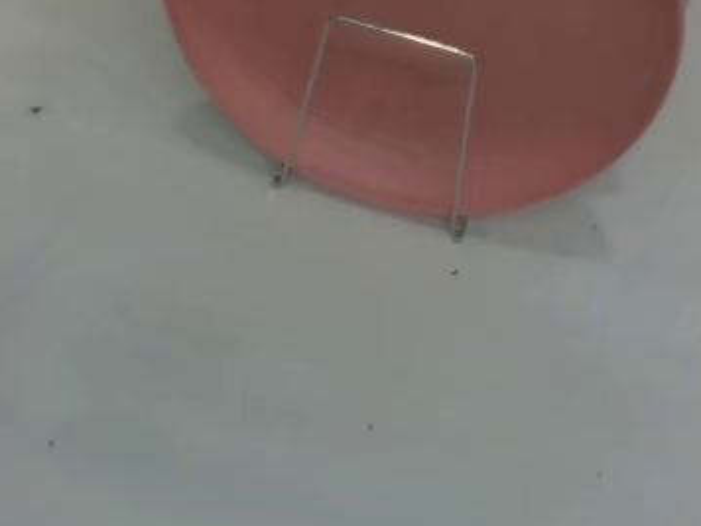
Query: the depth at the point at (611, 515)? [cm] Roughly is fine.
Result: The point at (611, 515) has a depth from the camera of 47 centimeters.
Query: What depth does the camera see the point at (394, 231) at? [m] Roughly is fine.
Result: From the viewpoint of this photo, the point at (394, 231) is 0.54 meters away.
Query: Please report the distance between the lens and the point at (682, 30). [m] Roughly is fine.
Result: The point at (682, 30) lies at roughly 0.45 meters from the camera.
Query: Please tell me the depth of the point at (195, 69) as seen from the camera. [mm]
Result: Along the camera's viewing axis, the point at (195, 69) is 524 millimeters out.
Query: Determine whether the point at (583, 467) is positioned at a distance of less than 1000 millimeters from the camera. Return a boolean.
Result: True
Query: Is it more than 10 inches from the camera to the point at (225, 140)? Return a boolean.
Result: True
